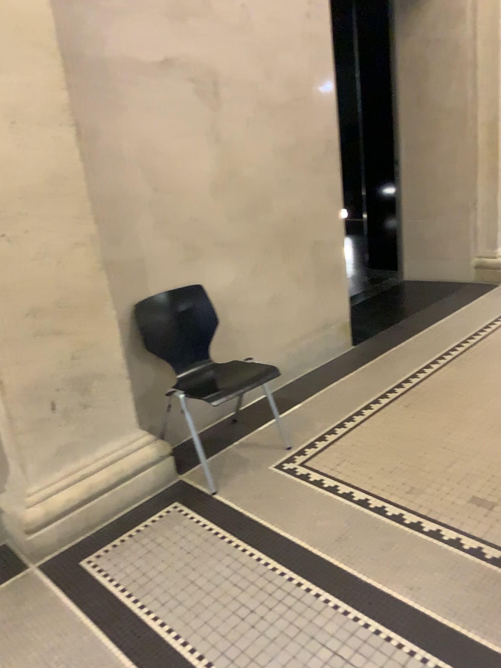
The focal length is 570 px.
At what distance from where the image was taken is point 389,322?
14.7 feet

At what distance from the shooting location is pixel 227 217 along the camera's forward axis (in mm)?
3066

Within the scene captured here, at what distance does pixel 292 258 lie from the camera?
11.4 ft

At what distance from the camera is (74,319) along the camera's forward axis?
7.65ft

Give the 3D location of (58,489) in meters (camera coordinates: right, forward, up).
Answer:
(-0.79, 2.36, -0.64)

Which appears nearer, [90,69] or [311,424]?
[90,69]

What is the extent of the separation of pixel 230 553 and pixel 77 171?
62.6 inches

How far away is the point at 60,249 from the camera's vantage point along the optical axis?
7.35 feet

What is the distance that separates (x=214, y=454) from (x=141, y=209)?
1.25 meters

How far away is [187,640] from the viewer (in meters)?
1.82

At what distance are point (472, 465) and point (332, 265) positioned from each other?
1.66 metres

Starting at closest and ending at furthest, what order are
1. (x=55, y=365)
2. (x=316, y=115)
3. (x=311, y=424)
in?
(x=55, y=365)
(x=311, y=424)
(x=316, y=115)

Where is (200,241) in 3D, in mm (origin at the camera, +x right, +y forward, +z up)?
(-257, 2963, 479)

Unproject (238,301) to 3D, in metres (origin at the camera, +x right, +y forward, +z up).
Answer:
(-0.07, 3.23, 0.19)

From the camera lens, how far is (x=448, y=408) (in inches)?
119

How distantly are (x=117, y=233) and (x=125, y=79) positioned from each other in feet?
2.19

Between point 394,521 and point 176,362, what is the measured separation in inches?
49.7

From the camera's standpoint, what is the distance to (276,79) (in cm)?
314

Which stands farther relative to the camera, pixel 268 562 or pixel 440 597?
pixel 268 562

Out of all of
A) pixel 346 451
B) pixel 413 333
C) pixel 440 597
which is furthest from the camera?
pixel 413 333

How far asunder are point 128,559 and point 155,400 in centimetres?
82

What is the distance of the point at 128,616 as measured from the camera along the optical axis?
1.95 meters
